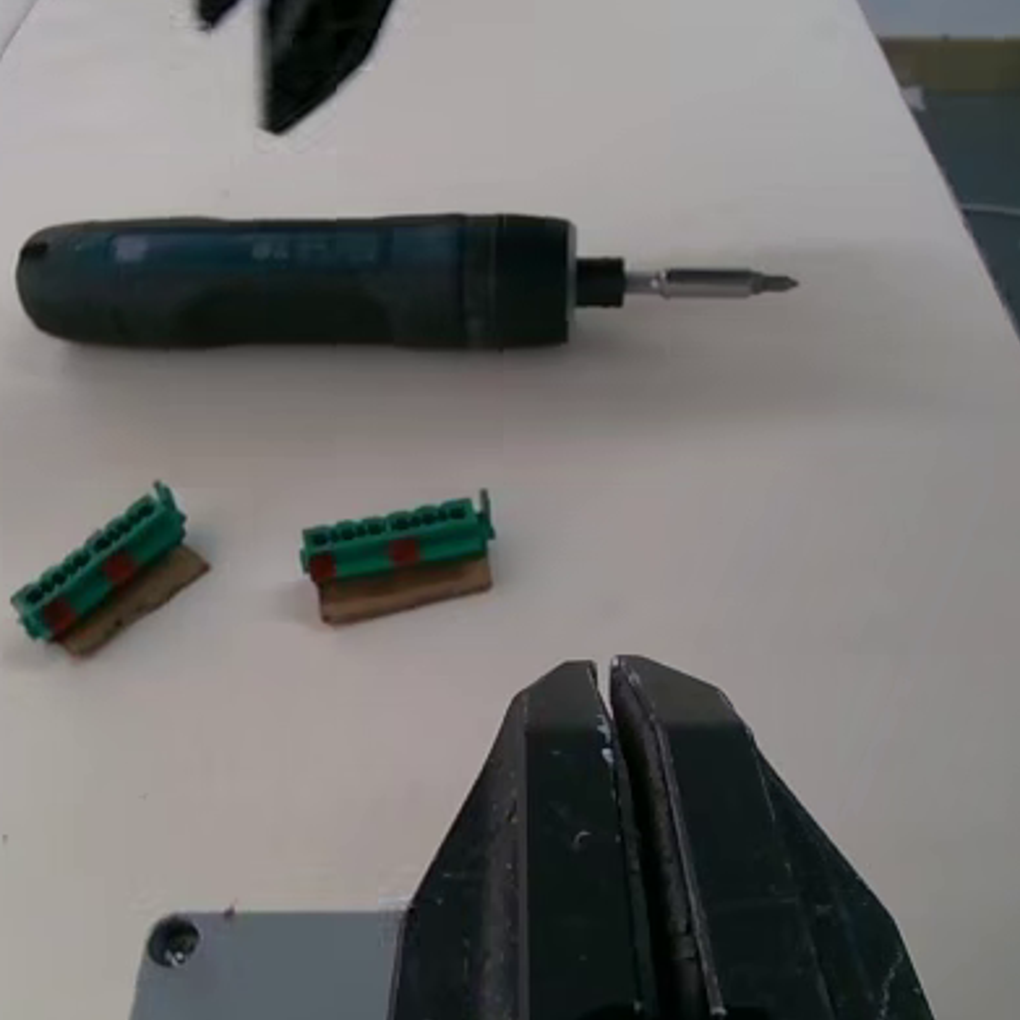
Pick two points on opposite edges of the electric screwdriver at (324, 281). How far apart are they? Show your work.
Real size ~ 22.7 cm
Edges: (16, 281), (791, 281)
Size in the image = 791 - 16 = 775 px
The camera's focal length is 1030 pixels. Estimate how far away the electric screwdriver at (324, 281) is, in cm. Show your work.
Distance from the camera = focal length * real size / size in the image = 1030 * 22.7 / 775 = 30.2 cm
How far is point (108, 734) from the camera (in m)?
0.225
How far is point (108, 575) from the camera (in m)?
0.239
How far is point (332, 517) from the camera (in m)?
0.262
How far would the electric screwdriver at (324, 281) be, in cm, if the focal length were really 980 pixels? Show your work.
Distance from the camera = focal length * real size / size in the image = 980 * 22.7 / 775 = 28.7 cm
